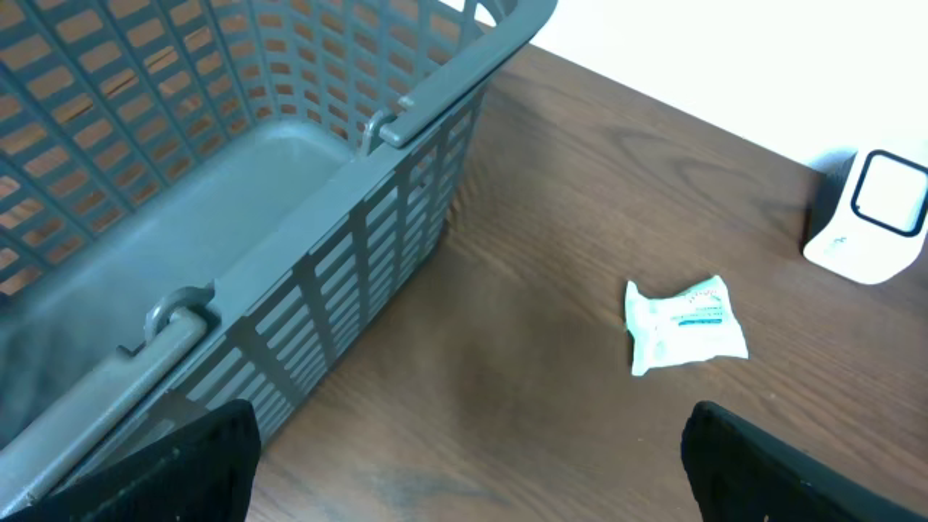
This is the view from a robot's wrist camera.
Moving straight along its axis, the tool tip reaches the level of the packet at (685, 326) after 292 millimetres.
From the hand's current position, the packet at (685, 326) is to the right.
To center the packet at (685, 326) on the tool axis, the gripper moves 200 millimetres right and 172 millimetres down.
